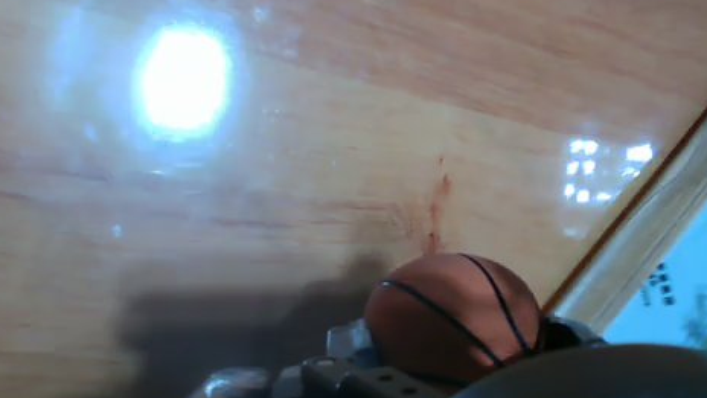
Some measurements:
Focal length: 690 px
the point at <564, 301> → the point at <282, 241> length (cm) ... 16.8
the point at <67, 41> → the point at <543, 73> length (cm) ... 26.6
the point at <67, 41> distance to camera (cm) ... 34.4
estimated depth of the point at <122, 16> (cm) ... 35.0
estimated depth of the point at <342, 113> (cm) ... 38.3
3D dist the point at <409, 215> to the point at <122, 16> (cm) ... 18.8
